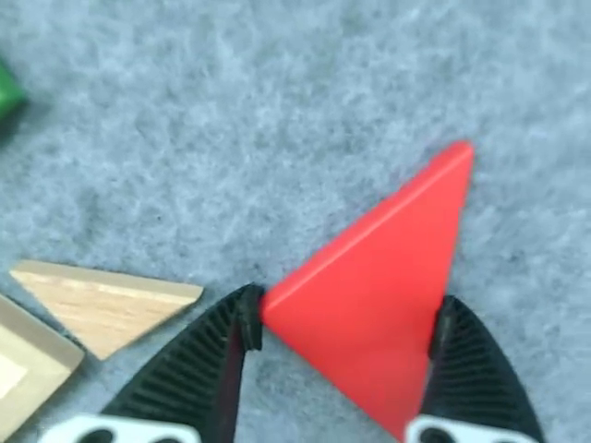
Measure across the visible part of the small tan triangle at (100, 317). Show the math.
Actual span ≈ 2.3 cm
Endpoints: (95, 354), (107, 272)
Apparent span = √((107 − 95)² + (354 − 272)²) = 83 px
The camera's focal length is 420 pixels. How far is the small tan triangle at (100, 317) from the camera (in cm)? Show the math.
Distance from the camera = focal length × actual span / apparent span = 420 × 2.3 / 83 = 11.6 cm
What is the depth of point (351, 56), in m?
0.092
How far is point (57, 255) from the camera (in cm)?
11.4
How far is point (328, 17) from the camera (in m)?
0.089
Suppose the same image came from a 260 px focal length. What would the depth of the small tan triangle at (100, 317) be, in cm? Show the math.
Distance from the camera = focal length × actual span / apparent span = 260 × 2.3 / 83 = 7.2 cm
